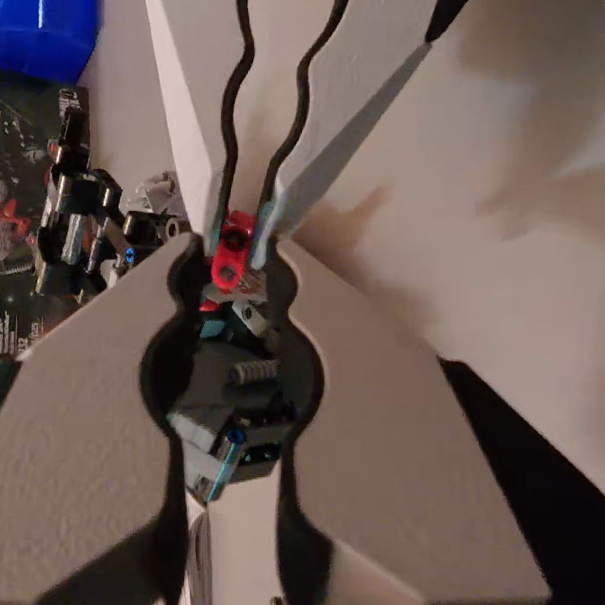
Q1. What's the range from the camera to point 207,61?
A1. About 13.4 centimeters

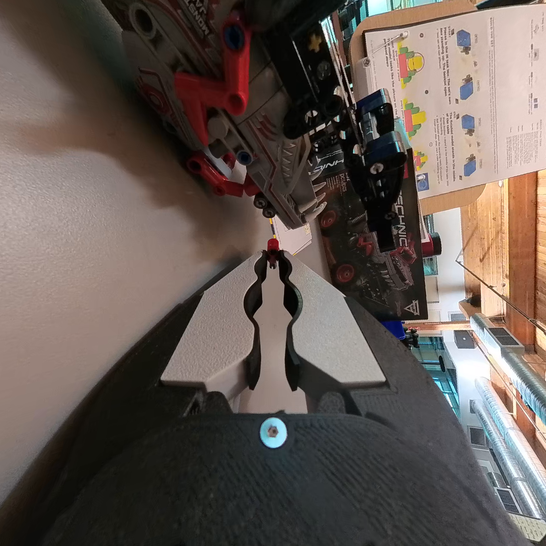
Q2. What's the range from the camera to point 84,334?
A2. About 6.6 centimeters

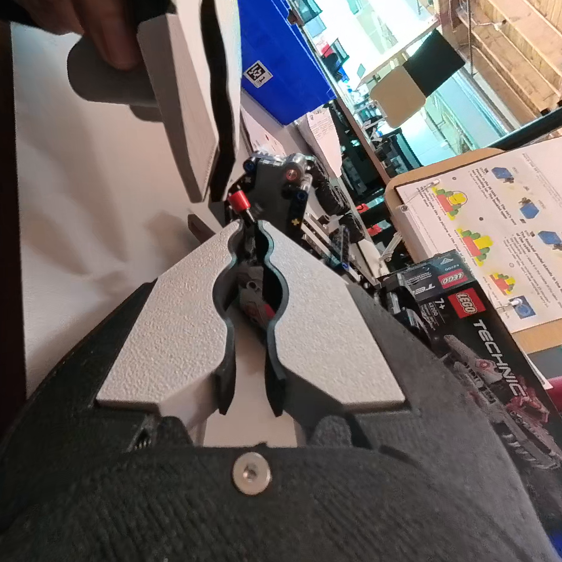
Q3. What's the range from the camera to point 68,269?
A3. About 12.9 centimeters

